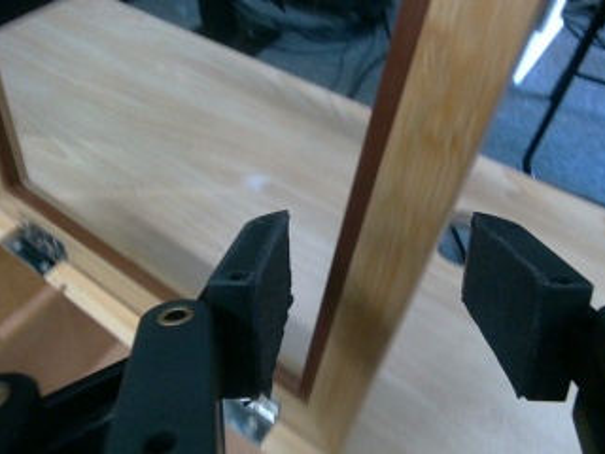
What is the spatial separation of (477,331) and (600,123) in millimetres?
1289

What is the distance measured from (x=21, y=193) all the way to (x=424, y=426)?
0.249m

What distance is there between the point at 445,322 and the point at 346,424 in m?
0.134

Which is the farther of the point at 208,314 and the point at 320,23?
the point at 320,23

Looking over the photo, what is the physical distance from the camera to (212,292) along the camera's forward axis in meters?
0.074

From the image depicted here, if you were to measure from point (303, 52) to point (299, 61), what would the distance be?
58 millimetres

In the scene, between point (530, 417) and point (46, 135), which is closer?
point (530, 417)

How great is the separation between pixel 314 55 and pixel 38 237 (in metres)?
1.399

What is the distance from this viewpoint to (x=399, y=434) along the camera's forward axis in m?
0.223

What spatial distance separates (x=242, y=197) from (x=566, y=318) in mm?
278

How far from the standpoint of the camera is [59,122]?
0.393 m

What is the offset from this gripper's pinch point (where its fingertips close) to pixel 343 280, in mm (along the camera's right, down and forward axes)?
(-6, 10, 13)

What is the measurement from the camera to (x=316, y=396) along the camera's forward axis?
0.486ft

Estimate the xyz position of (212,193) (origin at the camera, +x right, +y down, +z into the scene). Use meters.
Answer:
(-0.070, -0.026, 0.331)

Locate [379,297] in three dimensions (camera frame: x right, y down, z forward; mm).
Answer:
(23, 21, 119)

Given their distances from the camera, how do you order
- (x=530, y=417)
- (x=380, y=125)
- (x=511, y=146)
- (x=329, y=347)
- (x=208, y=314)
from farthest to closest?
(x=511, y=146), (x=530, y=417), (x=329, y=347), (x=380, y=125), (x=208, y=314)

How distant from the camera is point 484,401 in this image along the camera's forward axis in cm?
22.8

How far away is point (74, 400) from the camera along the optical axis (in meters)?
0.066

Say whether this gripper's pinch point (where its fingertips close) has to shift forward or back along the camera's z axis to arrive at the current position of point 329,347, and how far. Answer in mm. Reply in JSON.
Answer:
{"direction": "forward", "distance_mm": 25}

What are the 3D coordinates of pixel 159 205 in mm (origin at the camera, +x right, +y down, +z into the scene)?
(-109, -17, 328)

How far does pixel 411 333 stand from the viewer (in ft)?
0.835

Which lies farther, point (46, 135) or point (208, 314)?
point (46, 135)

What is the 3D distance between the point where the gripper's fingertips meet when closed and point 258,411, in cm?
9.6

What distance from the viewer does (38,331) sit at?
0.671ft

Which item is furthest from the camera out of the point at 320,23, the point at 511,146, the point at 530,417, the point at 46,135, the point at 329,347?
the point at 320,23

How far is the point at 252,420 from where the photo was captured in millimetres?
167

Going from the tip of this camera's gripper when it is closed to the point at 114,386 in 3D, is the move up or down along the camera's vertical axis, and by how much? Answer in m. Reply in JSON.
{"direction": "down", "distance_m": 0.020}
